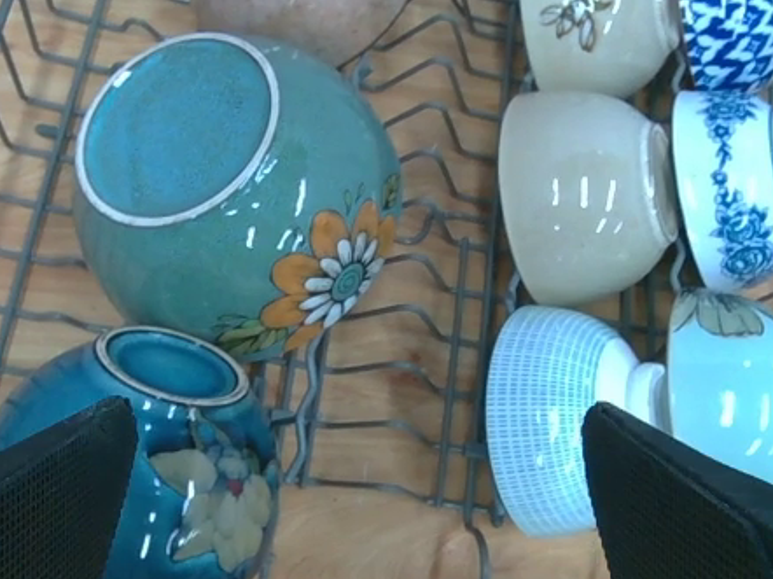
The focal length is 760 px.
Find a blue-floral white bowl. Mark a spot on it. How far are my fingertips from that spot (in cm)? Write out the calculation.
Where the fingertips would meet: at (354, 416), depth: about 14.9 cm
Blue-floral white bowl: at (749, 161), depth: about 36.4 cm
Ahead = object depth - fingertip depth = 36.4 - 14.9 = 21.5 cm
Right of the fingertips: about 19.1 cm
Down from the fingertips: about -9.7 cm
Total distance = sqrt(ahead^2 + right^2 + down^2) = sqrt(21.5^2 + 19.1^2 + (-9.7)^2) = 30.4 cm
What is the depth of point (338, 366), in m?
0.40
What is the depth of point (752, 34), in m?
0.41
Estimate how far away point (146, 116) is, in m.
0.31
